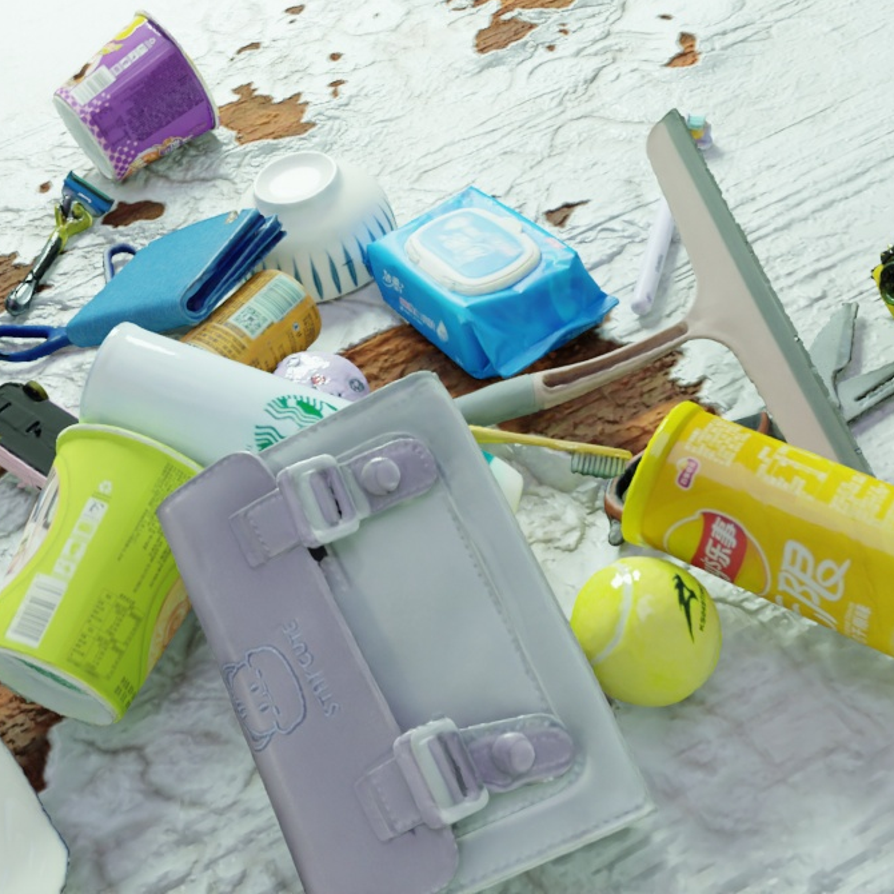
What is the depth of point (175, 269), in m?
0.773
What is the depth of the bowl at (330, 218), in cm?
83.4
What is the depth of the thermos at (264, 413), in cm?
62.7
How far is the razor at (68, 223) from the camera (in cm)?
92.3
